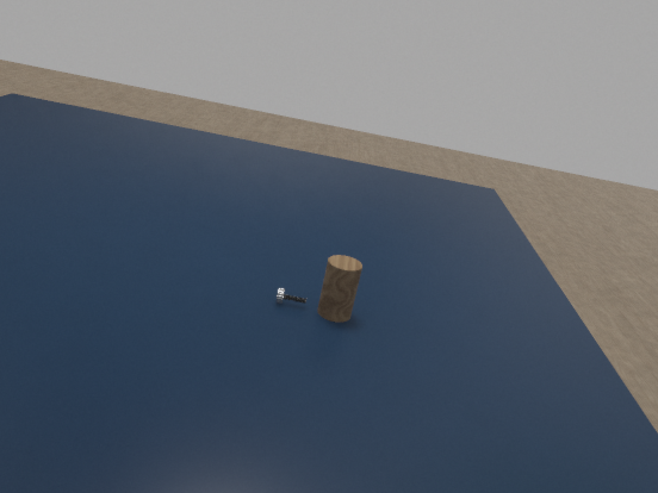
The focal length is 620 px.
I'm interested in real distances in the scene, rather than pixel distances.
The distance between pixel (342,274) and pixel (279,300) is 9.0 centimeters.
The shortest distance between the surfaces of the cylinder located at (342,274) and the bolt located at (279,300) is 1.6 centimeters.
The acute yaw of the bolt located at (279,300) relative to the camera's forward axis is 88 degrees.
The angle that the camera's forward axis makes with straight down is 68 degrees.
